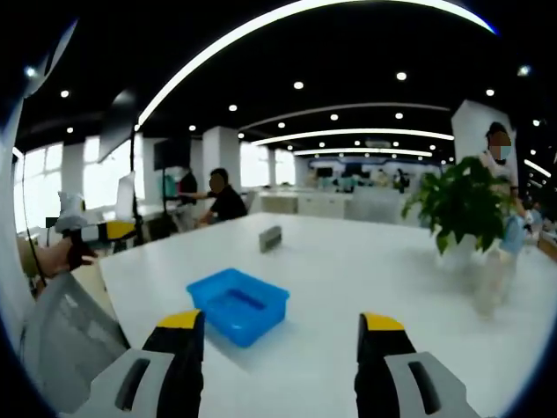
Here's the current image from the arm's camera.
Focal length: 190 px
Input: How far apart are point [367, 158] and point [312, 275] in real space, point to point?
Output: approx. 5.53 metres
Input: If you measured straight from point [164, 179] to point [258, 359] with a ruler, what would you get?
Output: approx. 2.00 metres
Input: How far off is point [265, 173] from whoever took this picture?
Output: approx. 6.17 metres
Input: How far from the camera would you say point [312, 275] is?
Output: approx. 0.46 metres
